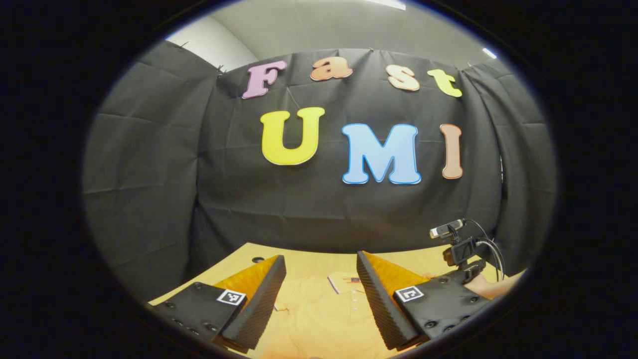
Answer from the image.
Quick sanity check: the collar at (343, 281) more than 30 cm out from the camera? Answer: yes
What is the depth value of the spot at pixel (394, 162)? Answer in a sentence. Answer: That's 67.9 cm.
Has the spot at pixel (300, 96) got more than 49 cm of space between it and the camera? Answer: yes
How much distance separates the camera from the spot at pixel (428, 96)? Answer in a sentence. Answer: It's 63.1 cm away.
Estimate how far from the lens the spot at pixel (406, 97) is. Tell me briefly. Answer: Around 65.6 cm.
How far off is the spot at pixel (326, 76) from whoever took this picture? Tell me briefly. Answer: Roughly 73.2 cm from the viewpoint.
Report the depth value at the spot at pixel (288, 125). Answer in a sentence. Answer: Its depth is about 77.0 cm.
